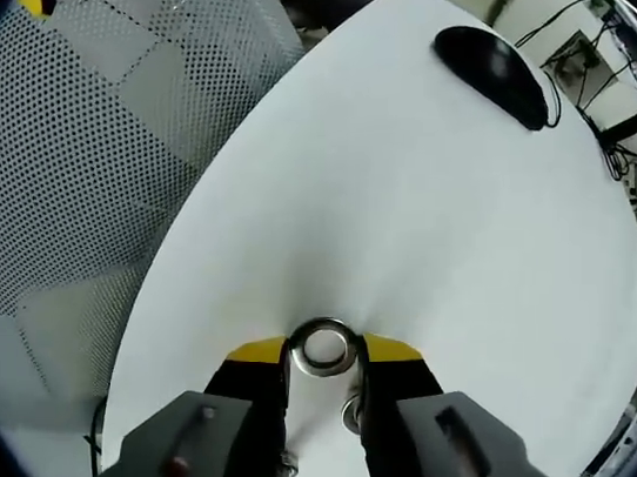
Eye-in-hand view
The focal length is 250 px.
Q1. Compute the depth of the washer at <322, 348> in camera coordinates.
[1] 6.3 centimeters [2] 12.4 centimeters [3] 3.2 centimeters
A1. 2

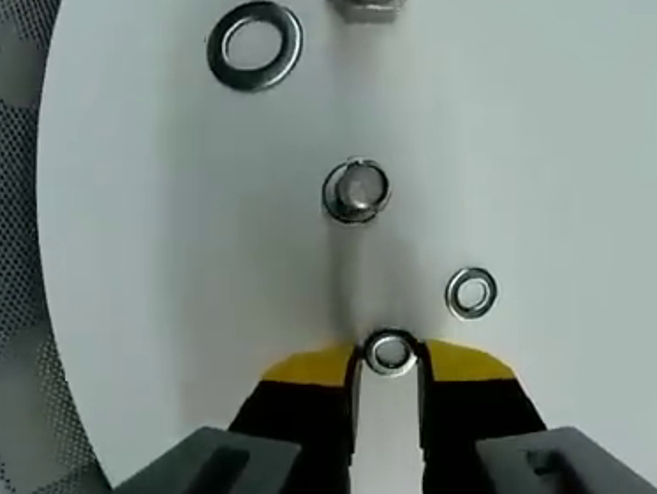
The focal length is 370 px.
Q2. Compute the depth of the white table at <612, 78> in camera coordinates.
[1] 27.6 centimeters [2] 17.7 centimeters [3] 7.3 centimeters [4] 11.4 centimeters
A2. 4

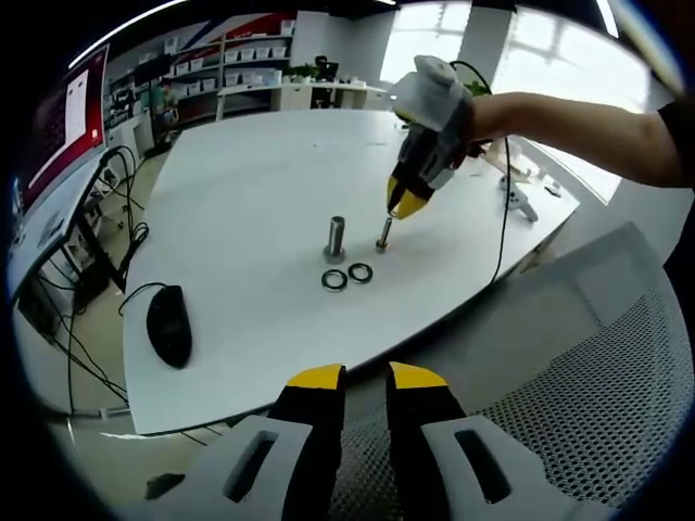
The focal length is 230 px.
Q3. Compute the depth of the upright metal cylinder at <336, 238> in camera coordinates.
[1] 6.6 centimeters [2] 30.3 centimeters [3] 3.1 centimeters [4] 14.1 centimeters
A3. 2

